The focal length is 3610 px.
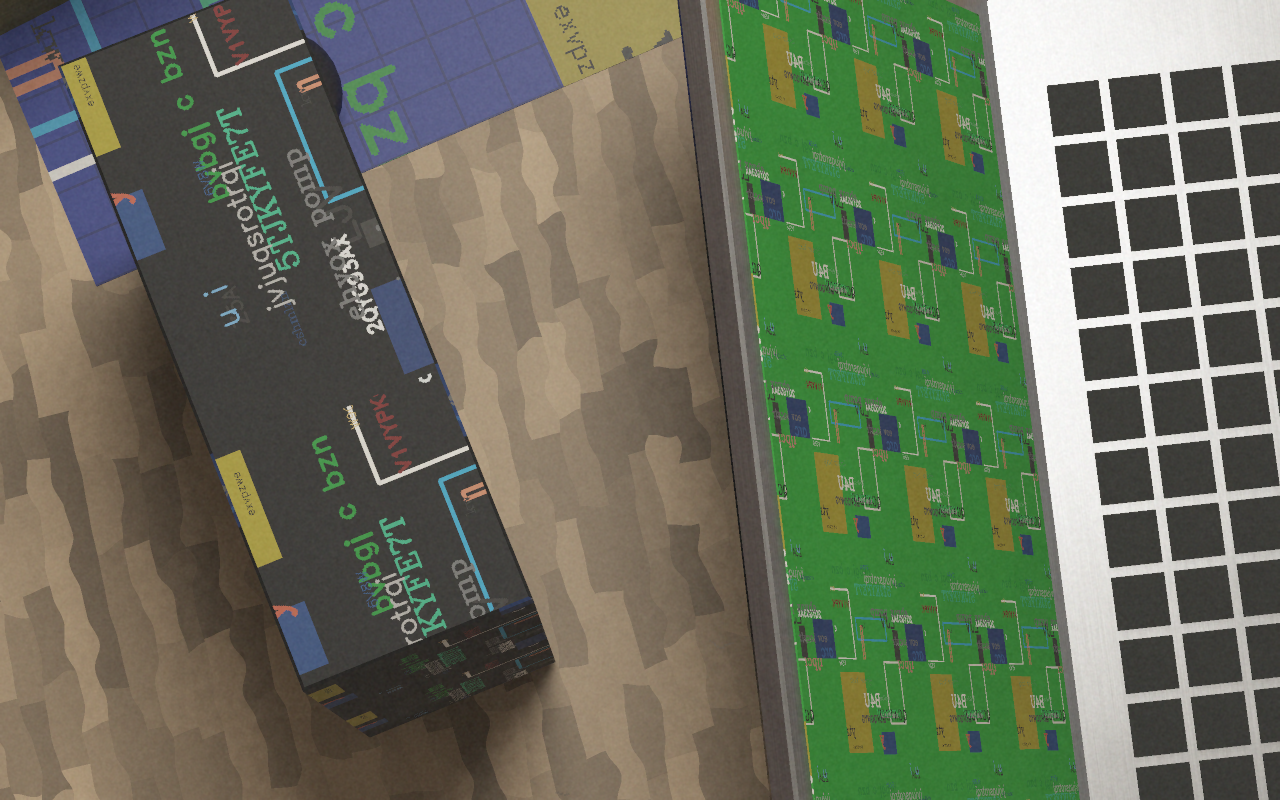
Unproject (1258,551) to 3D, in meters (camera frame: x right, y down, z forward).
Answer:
(0.186, 0.045, 1.085)

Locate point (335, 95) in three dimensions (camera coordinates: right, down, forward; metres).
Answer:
(-0.092, -0.092, 1.090)

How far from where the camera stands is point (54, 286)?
1.110 meters

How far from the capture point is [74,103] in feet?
2.957

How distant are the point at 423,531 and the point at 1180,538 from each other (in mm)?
294

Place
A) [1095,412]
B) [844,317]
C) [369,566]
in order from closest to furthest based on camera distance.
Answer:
[369,566], [844,317], [1095,412]

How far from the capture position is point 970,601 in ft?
3.338

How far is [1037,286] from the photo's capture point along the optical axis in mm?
1097

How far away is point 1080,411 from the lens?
42.96 inches

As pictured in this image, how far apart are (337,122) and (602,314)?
222mm

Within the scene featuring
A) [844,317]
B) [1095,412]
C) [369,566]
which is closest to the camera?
[369,566]

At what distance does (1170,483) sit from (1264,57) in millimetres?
135

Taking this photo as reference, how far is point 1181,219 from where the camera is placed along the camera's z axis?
110.0cm

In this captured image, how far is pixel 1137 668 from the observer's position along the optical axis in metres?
1.079

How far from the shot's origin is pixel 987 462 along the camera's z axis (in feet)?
3.432

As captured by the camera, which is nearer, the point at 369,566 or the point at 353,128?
the point at 369,566

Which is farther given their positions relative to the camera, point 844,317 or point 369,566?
point 844,317

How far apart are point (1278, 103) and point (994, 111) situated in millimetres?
87

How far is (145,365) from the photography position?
3.630ft

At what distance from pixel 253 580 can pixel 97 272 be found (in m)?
0.107

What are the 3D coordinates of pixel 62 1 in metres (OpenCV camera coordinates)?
(-0.179, -0.124, 1.120)

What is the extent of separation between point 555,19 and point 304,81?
23.0 cm
